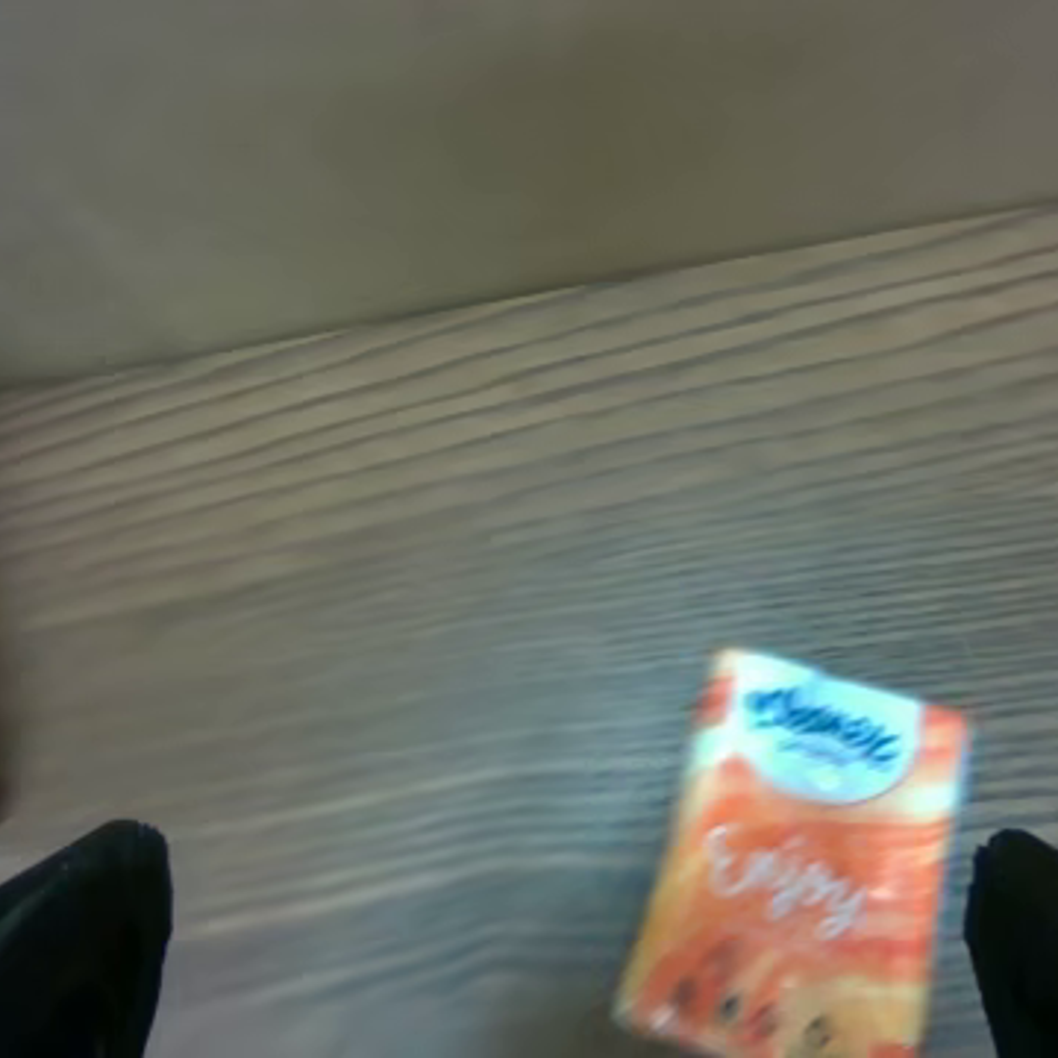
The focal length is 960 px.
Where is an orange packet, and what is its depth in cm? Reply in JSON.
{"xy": [777, 971], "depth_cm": 18.8}
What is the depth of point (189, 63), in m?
0.19
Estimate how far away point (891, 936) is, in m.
0.19
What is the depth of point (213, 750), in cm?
23.2
